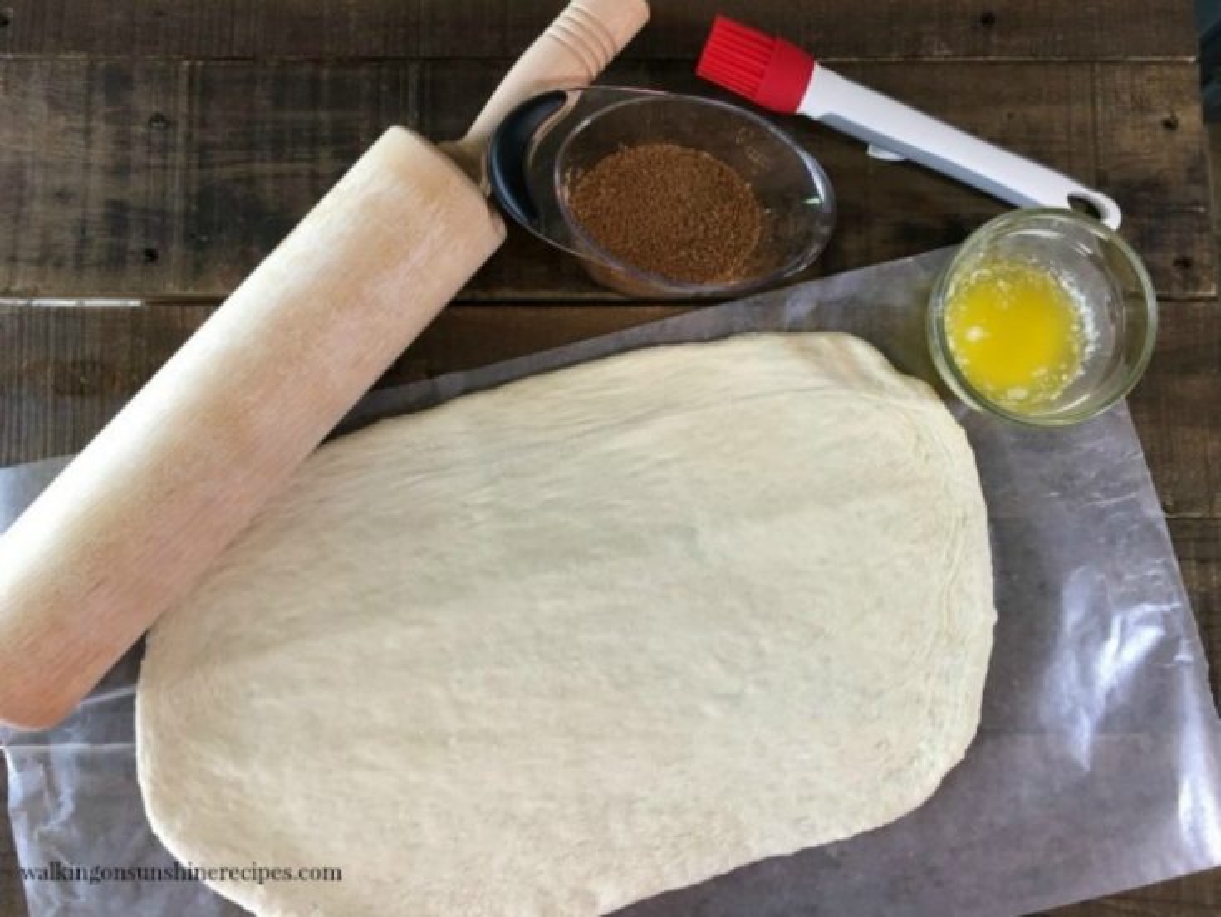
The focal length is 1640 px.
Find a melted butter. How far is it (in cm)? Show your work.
Position in the image: (1015, 334)
Endpoints: (972, 271), (1059, 396)
Size in the image = √((1059 − 972)² + (396 − 271)²) = 152 px
Real size ≈ 6.8 cm
Depth = focal length × real size / size in the image = 1640 × 6.8 / 152 = 73.4 cm
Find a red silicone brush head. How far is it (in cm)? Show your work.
Position in the image: (756, 65)
Endpoints: (705, 44), (804, 88)
Size in the image = √((804 − 705)² + (88 − 44)²) = 108 px
Real size ≈ 4.9 cm
Depth = focal length × real size / size in the image = 1640 × 4.9 / 108 = 74.4 cm
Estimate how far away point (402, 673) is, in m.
0.694
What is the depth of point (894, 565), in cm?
71.6
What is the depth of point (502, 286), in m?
0.753
